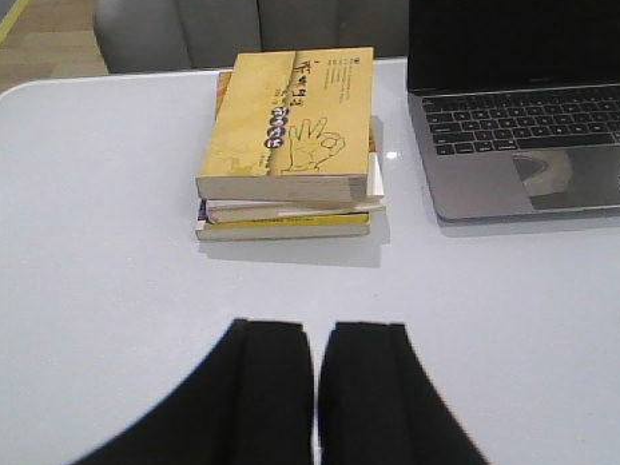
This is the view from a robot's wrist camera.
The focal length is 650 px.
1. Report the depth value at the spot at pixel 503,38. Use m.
Approx. 0.693m
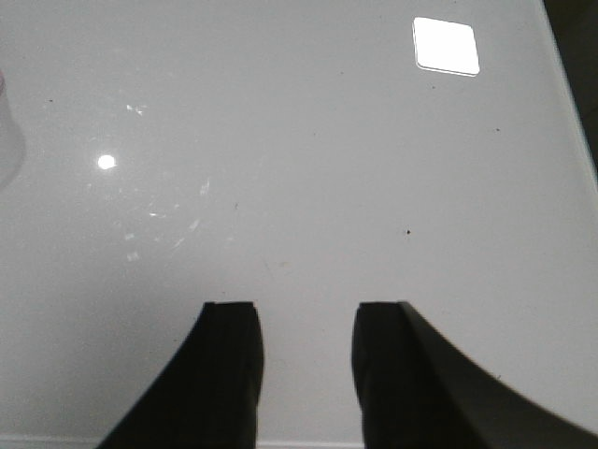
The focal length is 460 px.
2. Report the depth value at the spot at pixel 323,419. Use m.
Approx. 0.323m
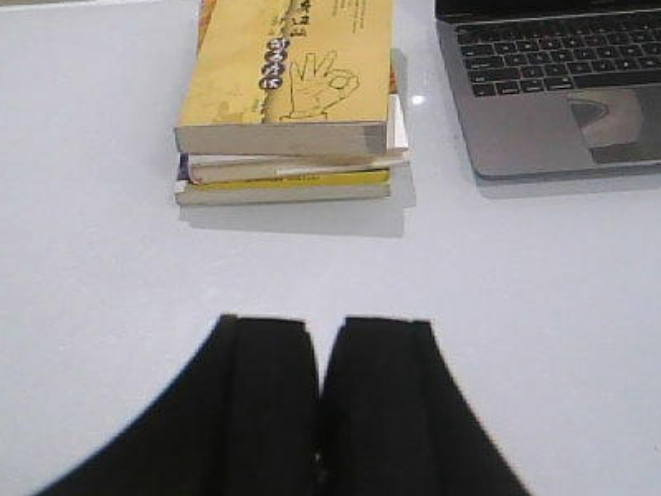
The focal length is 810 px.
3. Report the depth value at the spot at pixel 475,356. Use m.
Approx. 0.482m
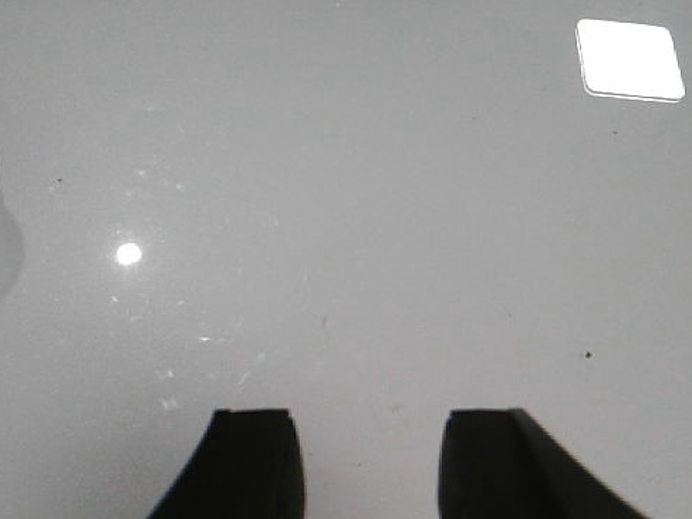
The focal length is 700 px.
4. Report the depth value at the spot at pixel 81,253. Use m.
Approx. 0.402m
